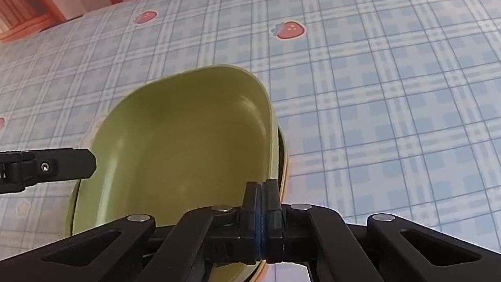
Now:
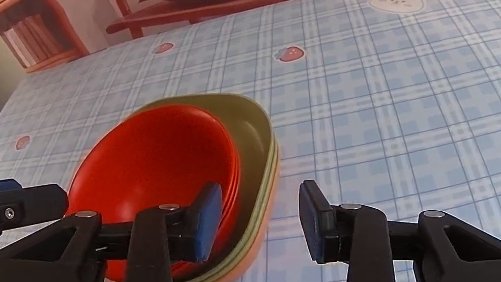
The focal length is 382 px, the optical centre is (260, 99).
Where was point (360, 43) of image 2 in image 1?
[366, 21]
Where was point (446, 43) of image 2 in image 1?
[459, 28]
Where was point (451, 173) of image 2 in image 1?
[468, 179]
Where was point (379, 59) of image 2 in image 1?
[388, 42]
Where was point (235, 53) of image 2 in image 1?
[226, 26]
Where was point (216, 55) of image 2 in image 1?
[206, 27]
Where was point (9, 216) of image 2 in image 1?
moved
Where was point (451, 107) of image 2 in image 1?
[467, 103]
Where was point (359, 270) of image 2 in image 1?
on the gripper
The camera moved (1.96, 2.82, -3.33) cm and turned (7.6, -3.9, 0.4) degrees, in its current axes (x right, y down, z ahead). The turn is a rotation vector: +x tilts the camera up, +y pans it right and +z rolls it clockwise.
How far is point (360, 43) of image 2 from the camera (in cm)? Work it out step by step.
In image 1: (366, 21)
Lens distortion: too large to triangulate
Depth ≈ 36.1 cm
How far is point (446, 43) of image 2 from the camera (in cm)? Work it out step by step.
In image 1: (459, 28)
Lens distortion: too large to triangulate
Depth ≈ 32.0 cm
